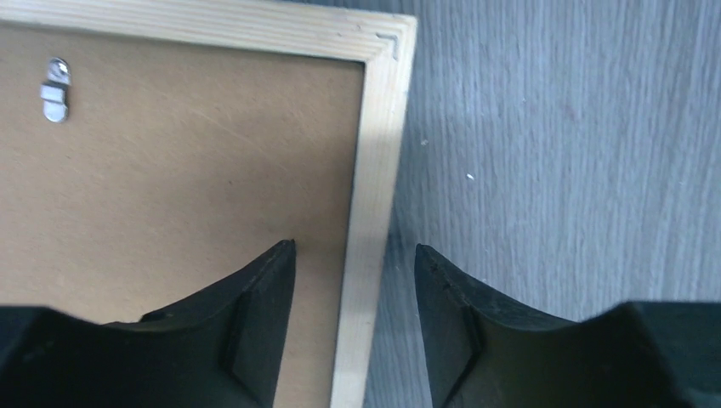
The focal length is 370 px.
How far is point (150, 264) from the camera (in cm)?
16.7
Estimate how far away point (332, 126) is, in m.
0.14
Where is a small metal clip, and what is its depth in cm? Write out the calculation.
Pixel: (53, 88)
Endpoints: (52, 121), (57, 58)
Span in pixels = √((57 - 52)² + (121 - 58)²) = 63 px
Physical span ≈ 2.5 cm
Depth = focal length × physical span / span in pixels = 370 × 2.5 / 63 = 14.7 cm
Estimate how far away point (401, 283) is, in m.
0.17
